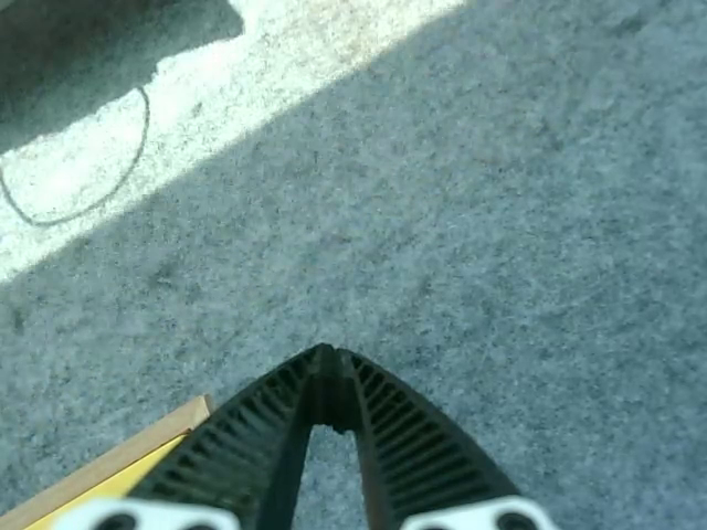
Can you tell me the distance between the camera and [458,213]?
0.19m

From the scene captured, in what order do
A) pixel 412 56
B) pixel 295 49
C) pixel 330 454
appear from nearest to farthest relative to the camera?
pixel 330 454, pixel 412 56, pixel 295 49

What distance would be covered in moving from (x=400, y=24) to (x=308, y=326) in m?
0.14

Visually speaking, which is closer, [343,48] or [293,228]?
[293,228]

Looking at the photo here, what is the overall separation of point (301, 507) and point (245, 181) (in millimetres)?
136

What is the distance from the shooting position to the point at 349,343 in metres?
0.18

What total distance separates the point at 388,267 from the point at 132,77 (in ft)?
0.61

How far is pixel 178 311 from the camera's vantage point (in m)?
0.21

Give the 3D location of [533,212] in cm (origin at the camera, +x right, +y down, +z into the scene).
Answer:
(6.0, -1.9, 18.1)

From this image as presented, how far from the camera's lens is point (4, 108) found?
293 mm

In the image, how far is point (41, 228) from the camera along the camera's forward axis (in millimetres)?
254

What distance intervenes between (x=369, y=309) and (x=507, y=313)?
0.05 meters

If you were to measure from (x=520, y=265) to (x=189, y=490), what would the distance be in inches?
5.17

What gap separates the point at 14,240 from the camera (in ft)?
0.84

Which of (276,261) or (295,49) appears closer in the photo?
(276,261)

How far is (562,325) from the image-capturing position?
16.6 centimetres

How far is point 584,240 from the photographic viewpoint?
17.2 centimetres

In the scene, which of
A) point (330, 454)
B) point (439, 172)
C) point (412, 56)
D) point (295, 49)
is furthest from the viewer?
point (295, 49)

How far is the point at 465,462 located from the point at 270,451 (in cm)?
3.5

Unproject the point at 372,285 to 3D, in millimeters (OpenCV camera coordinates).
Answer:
(2, 8, 190)

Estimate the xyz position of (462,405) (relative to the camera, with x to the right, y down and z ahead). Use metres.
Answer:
(0.032, 0.048, 0.169)

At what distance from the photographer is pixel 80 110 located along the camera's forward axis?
0.896 ft

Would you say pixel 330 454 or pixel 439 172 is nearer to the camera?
pixel 330 454
